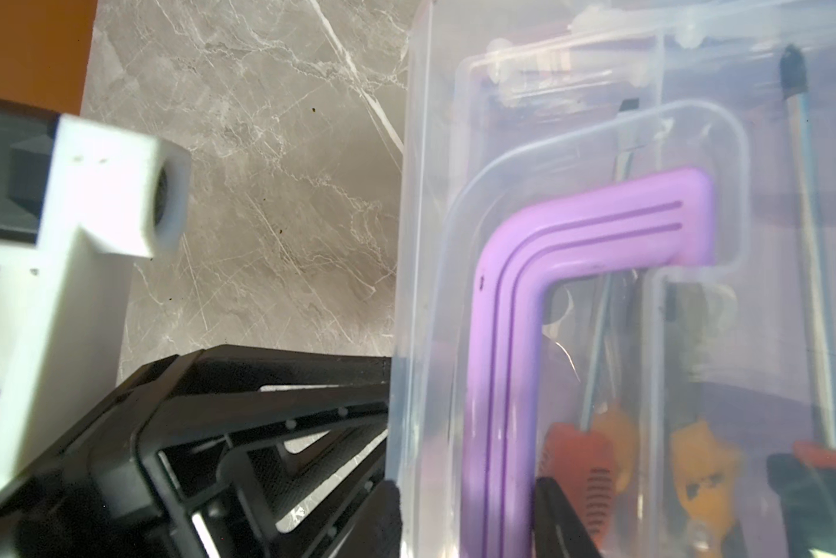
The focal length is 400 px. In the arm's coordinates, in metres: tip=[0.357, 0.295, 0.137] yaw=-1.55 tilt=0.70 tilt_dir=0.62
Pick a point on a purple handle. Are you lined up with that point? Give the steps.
Purple handle: pixel (575, 230)
Where the gripper would land, going straight down: (461, 499)
Gap right in the picture ≈ 0.027 m
Gap up in the picture ≈ 0.058 m
Picture right, in the arm's axes = (cos(yaw), sin(yaw)) = (cos(-1.55), sin(-1.55)) = (0.021, -1.000)
Picture up, in the arm's axes = (-sin(yaw), cos(yaw)) = (1.000, 0.021)
Move = gap right * picture right + gap up * picture up = 0.027 * (0.021, -1.000) + 0.058 * (1.000, 0.021) = (0.059, -0.026) m
Target = tip + move = (0.357, 0.295) + (0.059, -0.026) = (0.416, 0.269) m
Length of the move = sqrt(0.059^2 + (-0.026)^2) = 0.064 m
Lined up (within 0.02 m)? 0.064 >= 0.02, so no
